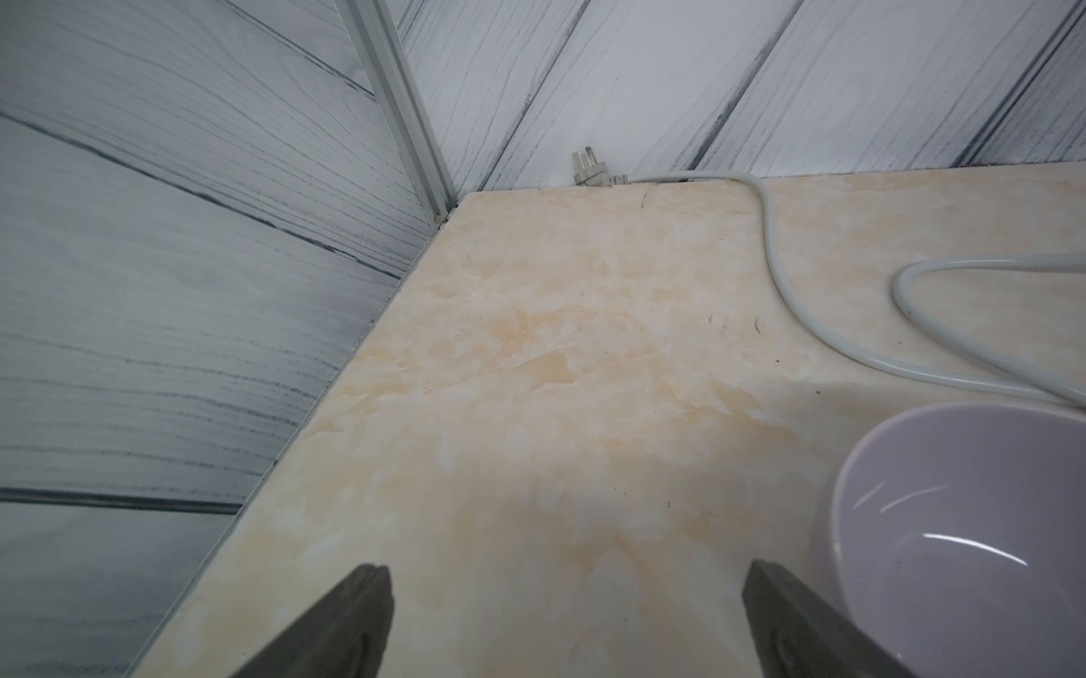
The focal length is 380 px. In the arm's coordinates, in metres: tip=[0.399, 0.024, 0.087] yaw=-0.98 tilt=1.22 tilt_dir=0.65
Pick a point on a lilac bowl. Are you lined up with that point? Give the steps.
Lilac bowl: pixel (948, 544)
Where the gripper would land if it went straight down: (575, 619)
Offset right in the picture ~ 0.143 m
Offset up in the picture ~ 0.019 m
Picture right, in the arm's axes = (cos(yaw), sin(yaw)) = (cos(-0.98), sin(-0.98)) = (0.557, -0.830)
Picture up, in the arm's axes = (-sin(yaw), cos(yaw)) = (0.830, 0.557)
Move = offset right * picture right + offset up * picture up = 0.143 * (0.557, -0.830) + 0.019 * (0.830, 0.557) = (0.095, -0.108) m
New position = tip + move = (0.399, 0.024) + (0.095, -0.108) = (0.494, -0.084) m
Length of the move = sqrt(0.095**2 + (-0.108)**2) = 0.144 m
Lined up (within 0.02 m)? 0.144 >= 0.02, so no
